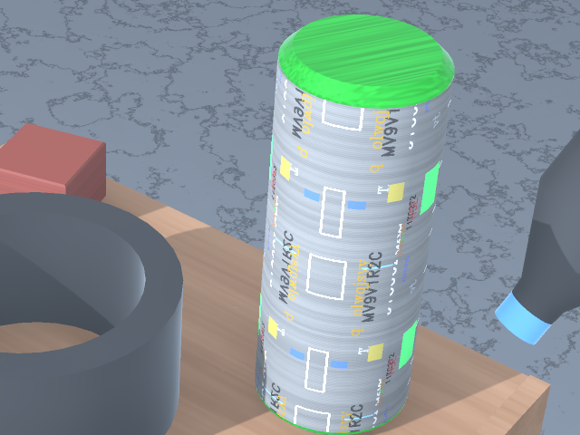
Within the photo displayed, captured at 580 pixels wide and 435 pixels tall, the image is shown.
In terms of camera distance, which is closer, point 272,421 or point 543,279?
point 272,421

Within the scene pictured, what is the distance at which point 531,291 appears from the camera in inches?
34.78

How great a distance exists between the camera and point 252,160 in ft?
9.185

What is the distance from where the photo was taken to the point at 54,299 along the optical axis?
1.806ft

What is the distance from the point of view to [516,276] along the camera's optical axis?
8.393 feet

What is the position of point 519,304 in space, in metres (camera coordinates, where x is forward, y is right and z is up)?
(0.888, 0.132, -0.050)

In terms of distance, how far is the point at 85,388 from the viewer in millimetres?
467

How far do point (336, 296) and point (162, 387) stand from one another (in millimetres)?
65

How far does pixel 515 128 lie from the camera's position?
9.712 ft

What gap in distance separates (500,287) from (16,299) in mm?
2032

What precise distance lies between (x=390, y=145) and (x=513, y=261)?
7.134ft

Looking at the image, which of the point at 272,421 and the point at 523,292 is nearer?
the point at 272,421

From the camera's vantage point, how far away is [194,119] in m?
2.907

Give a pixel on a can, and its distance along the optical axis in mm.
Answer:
(349, 219), 463 mm

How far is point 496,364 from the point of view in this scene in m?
0.554

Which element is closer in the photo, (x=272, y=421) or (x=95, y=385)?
(x=95, y=385)

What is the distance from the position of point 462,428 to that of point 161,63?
8.520 ft

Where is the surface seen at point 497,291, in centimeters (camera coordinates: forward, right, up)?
(252.1, 33.9, -12.0)
